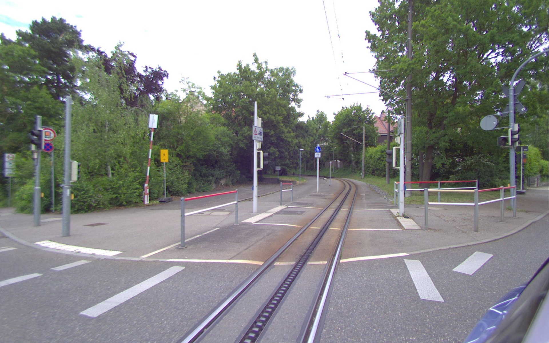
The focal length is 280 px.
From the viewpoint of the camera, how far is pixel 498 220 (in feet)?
25.9

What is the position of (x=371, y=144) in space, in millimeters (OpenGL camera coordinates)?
(18287, 4211, -51754)

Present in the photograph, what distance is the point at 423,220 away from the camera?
7873 millimetres

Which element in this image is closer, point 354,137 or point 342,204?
point 342,204

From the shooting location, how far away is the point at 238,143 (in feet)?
89.7

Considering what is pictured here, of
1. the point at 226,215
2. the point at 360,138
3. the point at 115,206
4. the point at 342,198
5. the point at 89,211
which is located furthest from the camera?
the point at 360,138

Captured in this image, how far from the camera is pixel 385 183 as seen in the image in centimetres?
2707

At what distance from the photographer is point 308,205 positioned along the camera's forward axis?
12028 mm

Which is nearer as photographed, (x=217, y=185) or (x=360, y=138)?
(x=217, y=185)

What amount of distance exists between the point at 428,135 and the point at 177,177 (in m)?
15.8

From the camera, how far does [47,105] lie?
24.1 metres

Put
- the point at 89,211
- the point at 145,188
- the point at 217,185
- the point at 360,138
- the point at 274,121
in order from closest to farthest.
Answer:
the point at 89,211 < the point at 145,188 < the point at 217,185 < the point at 274,121 < the point at 360,138

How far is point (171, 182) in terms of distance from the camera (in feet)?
54.9

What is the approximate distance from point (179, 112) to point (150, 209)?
8270 millimetres

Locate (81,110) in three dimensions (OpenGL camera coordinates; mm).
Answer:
(-7973, 2335, -11937)

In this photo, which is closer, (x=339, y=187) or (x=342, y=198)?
(x=342, y=198)

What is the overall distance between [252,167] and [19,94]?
75.7 feet

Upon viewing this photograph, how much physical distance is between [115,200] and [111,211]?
4.06 ft

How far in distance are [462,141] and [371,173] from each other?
20.0 metres

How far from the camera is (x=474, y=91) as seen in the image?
13.0 m

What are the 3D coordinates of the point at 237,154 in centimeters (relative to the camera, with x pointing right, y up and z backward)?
(-349, 133, -2939)

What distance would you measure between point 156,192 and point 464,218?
13827 millimetres

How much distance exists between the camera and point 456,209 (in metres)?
10.1
